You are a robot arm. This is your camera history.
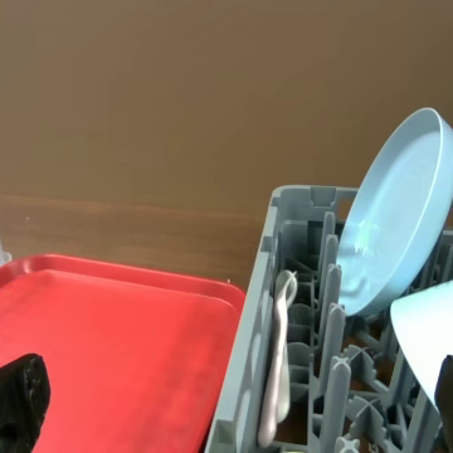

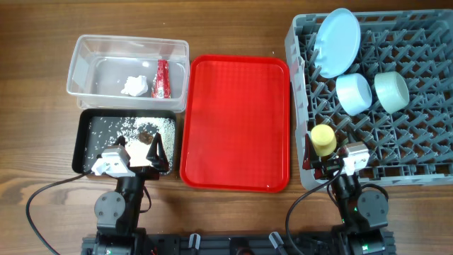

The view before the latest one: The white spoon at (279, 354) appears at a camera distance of 304 millimeters.
